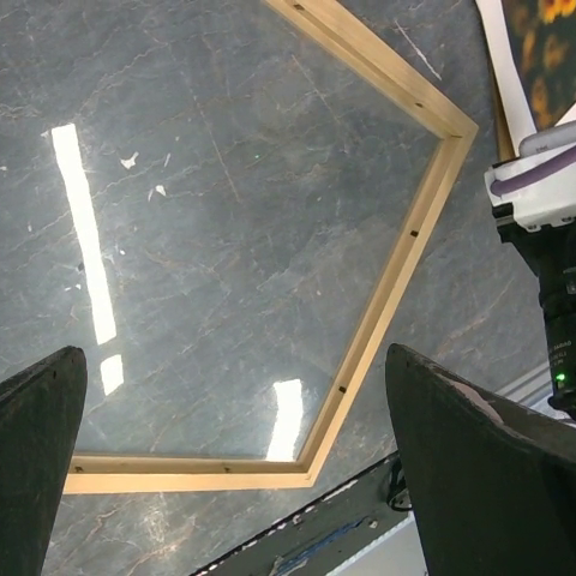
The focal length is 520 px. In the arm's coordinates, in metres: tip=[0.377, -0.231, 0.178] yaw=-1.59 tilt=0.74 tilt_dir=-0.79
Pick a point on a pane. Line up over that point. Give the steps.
Pane: at (120, 189)
Where the gripper would land: (71, 229)
Gap right in the picture ≈ 0.030 m
Gap up in the picture ≈ 0.019 m
Picture right, in the arm's axes = (cos(yaw), sin(yaw)) = (cos(-1.59), sin(-1.59)) = (-0.019, -1.000)
Picture up, in the arm's axes = (-sin(yaw), cos(yaw)) = (1.000, -0.019)
Move = gap right × picture right + gap up × picture up = 0.030 × (-0.019, -1.000) + 0.019 × (1.000, -0.019) = (0.018, -0.030) m
Goal = tip + move = (0.377, -0.231) + (0.018, -0.030) = (0.395, -0.261) m
Distance to move = √(0.018² + (-0.030)²) = 0.035 m
Lined up before the move (within 0.02 m)? 0.035 ≥ 0.02, so no
